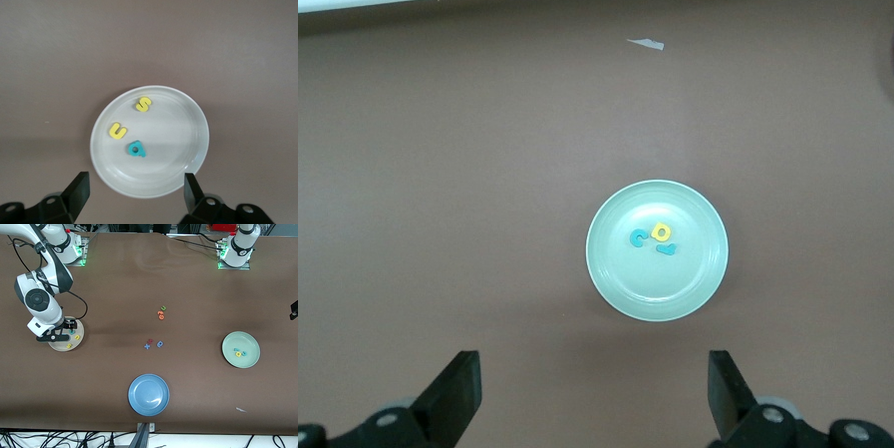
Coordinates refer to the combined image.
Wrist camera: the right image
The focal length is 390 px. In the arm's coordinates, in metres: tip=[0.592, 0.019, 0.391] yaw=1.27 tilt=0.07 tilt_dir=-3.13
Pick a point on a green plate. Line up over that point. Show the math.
Green plate: pixel (606, 268)
Going straight down, the gripper lands at: (619, 249)
Gap right in the image ≈ -0.019 m
Gap up in the image ≈ -0.027 m
Image right, in the arm's axes = (cos(yaw), sin(yaw)) = (cos(1.27), sin(1.27)) = (0.296, 0.955)
Image up, in the arm's axes = (-sin(yaw), cos(yaw)) = (-0.955, 0.296)
Move = gap right × image right + gap up × image up = -0.019 × (0.296, 0.955) + (-0.027) × (-0.955, 0.296) = (0.020, -0.026) m
Target = tip + move = (0.592, 0.019) + (0.020, -0.026) = (0.612, -0.007) m
Length of the move = √(0.020² + (-0.026)²) = 0.033 m
Lined up before the move (within 0.02 m)? 0.033 ≥ 0.02, so no
